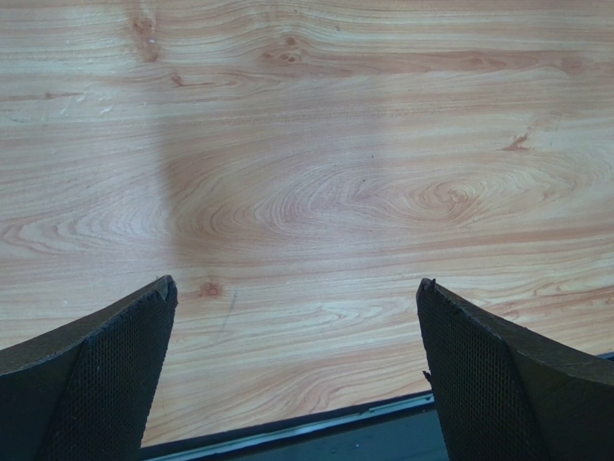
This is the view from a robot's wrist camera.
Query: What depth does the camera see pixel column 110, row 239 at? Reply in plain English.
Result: From where the picture was taken, pixel column 110, row 239 is about 27.1 cm away.
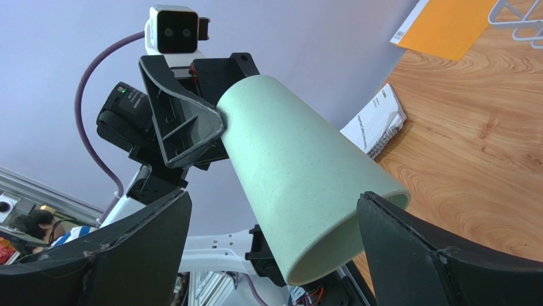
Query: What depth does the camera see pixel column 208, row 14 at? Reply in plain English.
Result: From where the picture was taken, pixel column 208, row 14 is about 71.0 cm away.
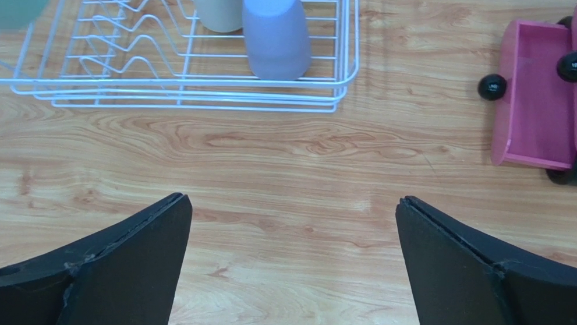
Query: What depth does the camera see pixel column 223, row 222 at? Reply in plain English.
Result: From where the picture was taken, pixel column 223, row 222 is about 44.0 cm away.
